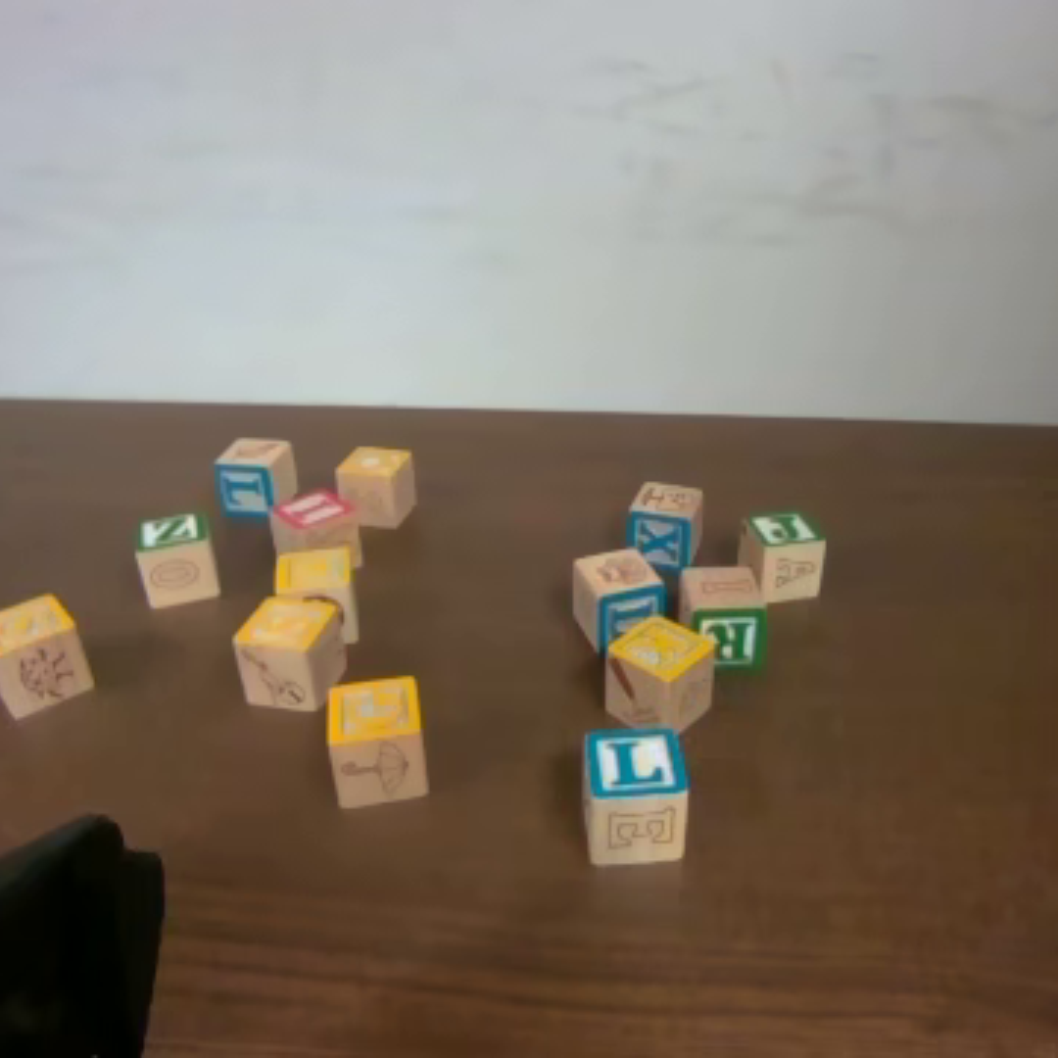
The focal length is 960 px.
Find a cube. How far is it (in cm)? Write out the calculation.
Location: (630, 759)
Opposite edges: (637, 730), (637, 862)
Size in the image = 862 − 730 = 132 px
Physical size ≈ 4.2 cm
Distance from the camera = focal length × physical size ÷ size in the image = 960 × 4.2 ÷ 132 = 30.5 cm
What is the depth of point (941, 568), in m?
0.47
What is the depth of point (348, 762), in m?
0.32
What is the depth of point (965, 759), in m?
0.35
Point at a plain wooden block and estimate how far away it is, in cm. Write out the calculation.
Location: (292, 650)
Opposite edges: (236, 653), (345, 653)
Size in the image = 345 − 236 = 109 px
Physical size ≈ 4.1 cm
Distance from the camera = focal length × physical size ÷ size in the image = 960 × 4.1 ÷ 109 = 36.1 cm
